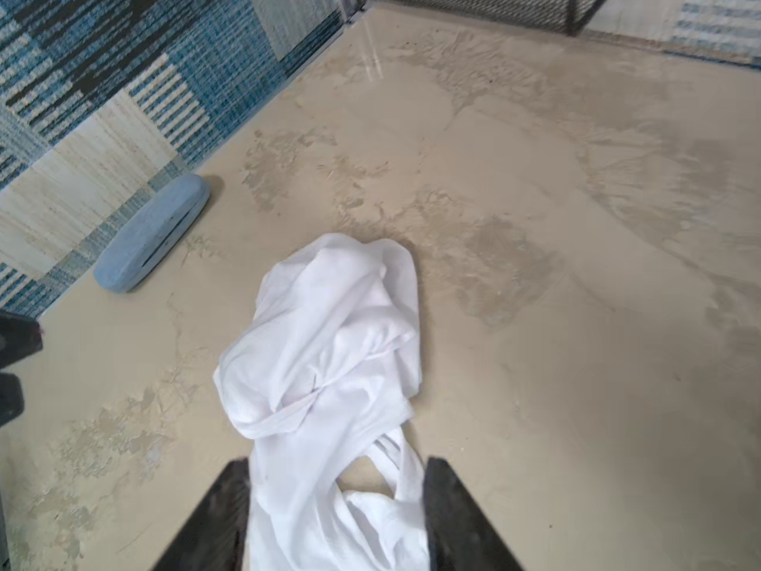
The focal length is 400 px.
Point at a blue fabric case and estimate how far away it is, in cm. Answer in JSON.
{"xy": [161, 221], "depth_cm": 44.4}
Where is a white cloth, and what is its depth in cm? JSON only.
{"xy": [317, 377], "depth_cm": 26.7}
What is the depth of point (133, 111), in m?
0.528
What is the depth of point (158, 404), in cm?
36.4
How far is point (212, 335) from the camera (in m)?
0.383
